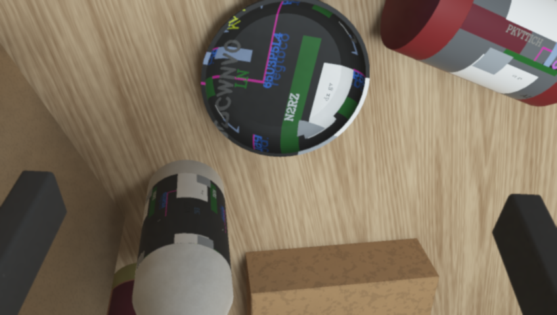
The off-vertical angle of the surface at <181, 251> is 0 deg.
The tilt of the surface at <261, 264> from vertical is 0 deg.
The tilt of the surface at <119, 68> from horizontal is 0 deg.
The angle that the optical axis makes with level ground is 59 deg.
